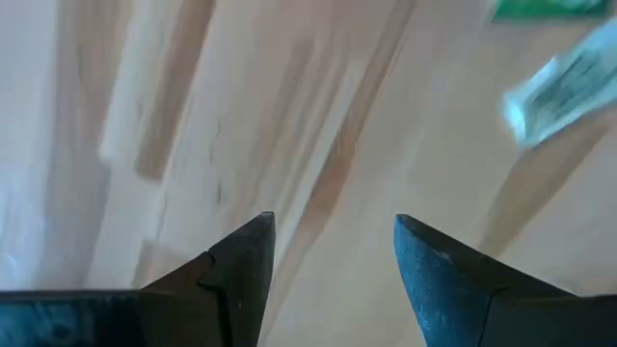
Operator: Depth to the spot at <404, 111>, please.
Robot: 0.167 meters from the camera.
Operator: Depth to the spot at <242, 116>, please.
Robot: 0.178 meters from the camera.
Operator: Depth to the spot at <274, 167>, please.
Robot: 0.182 meters from the camera.
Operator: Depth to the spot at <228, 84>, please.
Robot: 0.174 meters from the camera.
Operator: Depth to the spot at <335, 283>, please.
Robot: 0.195 meters from the camera.
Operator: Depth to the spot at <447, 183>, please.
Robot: 0.172 meters from the camera.
